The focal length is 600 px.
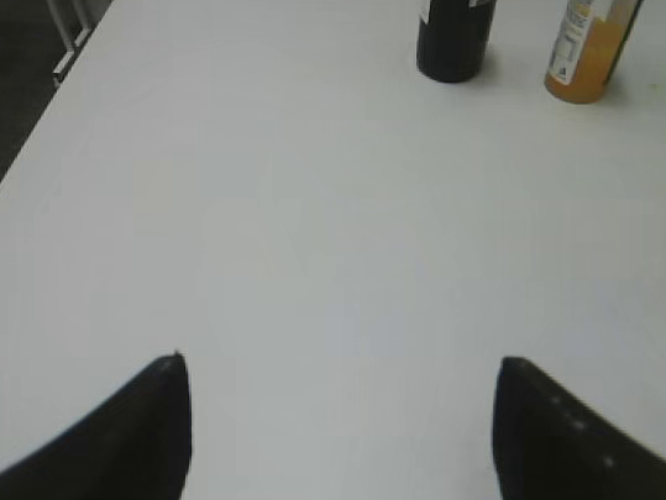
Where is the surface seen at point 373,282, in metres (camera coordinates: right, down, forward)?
(0.027, 0.022, 0.408)

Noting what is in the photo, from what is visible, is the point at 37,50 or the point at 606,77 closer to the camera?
the point at 606,77

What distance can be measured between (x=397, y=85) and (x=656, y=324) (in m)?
0.289

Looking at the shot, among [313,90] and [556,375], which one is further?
[313,90]

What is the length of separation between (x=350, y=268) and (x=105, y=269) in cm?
16.6

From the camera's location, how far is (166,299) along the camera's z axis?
0.398 meters

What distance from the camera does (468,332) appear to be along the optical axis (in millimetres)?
383

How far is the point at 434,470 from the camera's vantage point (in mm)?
330

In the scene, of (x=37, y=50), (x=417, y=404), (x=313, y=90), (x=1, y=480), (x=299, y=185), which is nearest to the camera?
(x=1, y=480)

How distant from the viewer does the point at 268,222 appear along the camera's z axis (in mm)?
440

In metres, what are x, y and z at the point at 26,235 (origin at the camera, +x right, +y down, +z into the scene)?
(-0.217, -0.011, 0.431)

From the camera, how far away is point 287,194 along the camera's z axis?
0.458 meters

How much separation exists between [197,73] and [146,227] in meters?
0.186

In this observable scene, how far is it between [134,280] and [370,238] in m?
0.164

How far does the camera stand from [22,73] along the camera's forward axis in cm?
173.3

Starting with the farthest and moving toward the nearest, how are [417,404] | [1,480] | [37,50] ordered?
1. [37,50]
2. [417,404]
3. [1,480]

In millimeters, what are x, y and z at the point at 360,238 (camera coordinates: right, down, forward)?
(19, -8, 432)

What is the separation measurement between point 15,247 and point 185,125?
164 millimetres

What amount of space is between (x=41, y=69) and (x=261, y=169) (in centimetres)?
156.3

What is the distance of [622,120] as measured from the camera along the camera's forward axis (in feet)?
1.688

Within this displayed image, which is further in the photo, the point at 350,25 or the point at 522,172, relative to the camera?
the point at 350,25

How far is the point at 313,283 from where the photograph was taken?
0.407m

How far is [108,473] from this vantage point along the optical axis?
0.271ft
